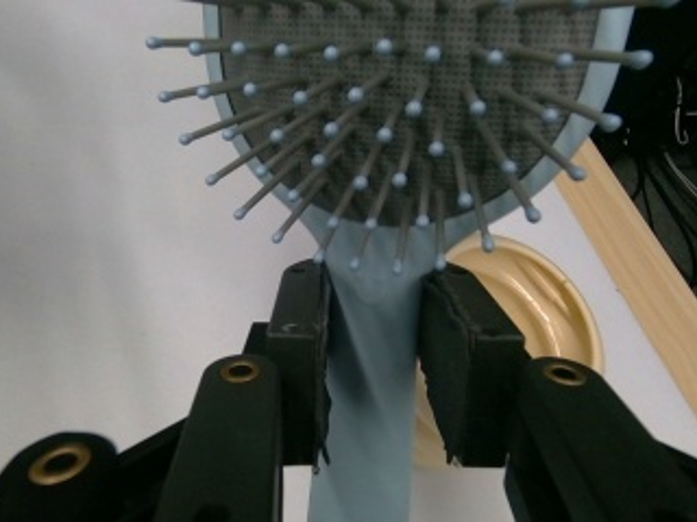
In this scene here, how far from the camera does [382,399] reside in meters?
0.087

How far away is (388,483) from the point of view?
88 millimetres

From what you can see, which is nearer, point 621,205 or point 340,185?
point 340,185

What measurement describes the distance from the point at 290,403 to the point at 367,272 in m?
0.029

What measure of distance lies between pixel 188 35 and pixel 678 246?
1514 mm

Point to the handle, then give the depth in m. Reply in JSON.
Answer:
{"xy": [371, 359], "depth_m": 0.087}

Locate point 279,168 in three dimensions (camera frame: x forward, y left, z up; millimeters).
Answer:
(87, 13, 17)

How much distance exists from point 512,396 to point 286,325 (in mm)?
35

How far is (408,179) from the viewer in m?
0.085

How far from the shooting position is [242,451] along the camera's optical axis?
5.1cm

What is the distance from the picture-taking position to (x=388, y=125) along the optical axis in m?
0.078

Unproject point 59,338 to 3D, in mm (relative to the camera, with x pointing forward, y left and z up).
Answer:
(246, 155, -42)

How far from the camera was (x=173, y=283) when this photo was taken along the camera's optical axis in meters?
0.275

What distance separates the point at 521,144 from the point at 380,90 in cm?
2.6

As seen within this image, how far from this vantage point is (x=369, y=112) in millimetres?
80

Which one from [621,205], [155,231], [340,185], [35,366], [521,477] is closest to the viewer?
[521,477]

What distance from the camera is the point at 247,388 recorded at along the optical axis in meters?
0.062
